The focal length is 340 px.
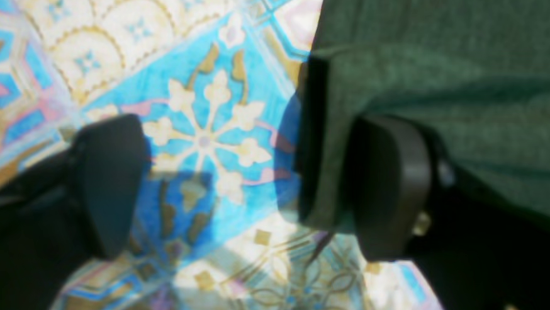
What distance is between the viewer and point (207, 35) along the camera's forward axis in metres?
0.159

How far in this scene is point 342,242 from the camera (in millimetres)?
159

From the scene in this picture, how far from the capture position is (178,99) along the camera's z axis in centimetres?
15.7

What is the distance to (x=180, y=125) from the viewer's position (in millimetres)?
157

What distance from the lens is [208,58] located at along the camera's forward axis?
15.9 cm

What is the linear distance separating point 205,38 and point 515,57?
0.430ft

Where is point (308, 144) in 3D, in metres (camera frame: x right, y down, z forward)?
(0.015, -0.005, 0.154)

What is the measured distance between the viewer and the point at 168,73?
0.157 metres

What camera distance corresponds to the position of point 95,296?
151 mm

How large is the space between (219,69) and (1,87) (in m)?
0.103

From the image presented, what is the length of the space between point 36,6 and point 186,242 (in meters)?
0.131

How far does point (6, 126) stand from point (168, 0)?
9.6 cm

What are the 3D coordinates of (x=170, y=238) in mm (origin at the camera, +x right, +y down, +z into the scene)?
(-48, 38, 154)

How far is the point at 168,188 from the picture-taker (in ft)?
0.509

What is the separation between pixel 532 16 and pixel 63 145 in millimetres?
209

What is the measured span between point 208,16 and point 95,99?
0.065 meters

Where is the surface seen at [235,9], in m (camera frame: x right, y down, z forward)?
(-0.019, -0.068, 0.160)

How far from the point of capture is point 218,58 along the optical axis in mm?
159
